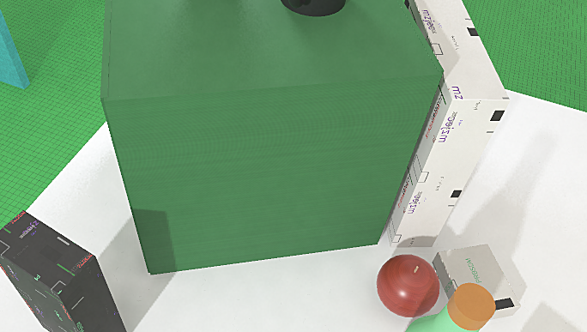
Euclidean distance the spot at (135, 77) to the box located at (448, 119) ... 11.4 inches
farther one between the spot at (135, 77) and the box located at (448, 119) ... the box located at (448, 119)
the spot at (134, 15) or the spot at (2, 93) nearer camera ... the spot at (134, 15)
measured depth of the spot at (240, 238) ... 23.8 inches
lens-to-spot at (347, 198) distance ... 23.0 inches
